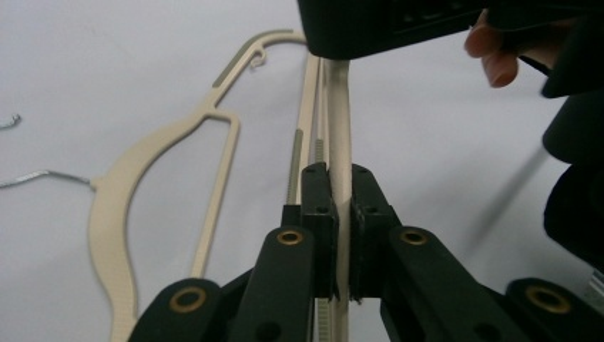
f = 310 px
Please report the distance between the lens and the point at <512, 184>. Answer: 270 mm
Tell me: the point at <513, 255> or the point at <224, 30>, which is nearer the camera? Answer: The point at <513, 255>
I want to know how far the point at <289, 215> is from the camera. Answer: 89 mm
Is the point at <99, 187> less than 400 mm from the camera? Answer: Yes
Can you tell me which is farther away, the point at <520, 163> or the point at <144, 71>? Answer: The point at <520, 163>
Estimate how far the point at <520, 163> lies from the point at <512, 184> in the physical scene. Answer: 35 mm
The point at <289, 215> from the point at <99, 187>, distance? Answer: 148 mm
